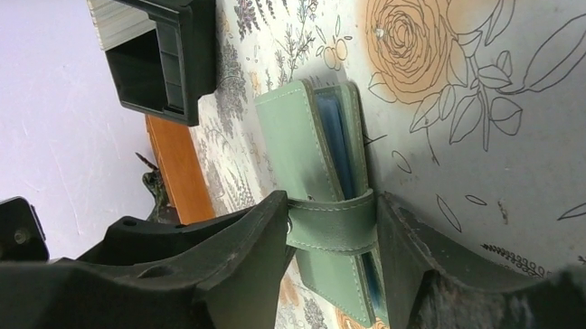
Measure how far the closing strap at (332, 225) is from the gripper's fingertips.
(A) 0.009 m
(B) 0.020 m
(A) 0.009 m
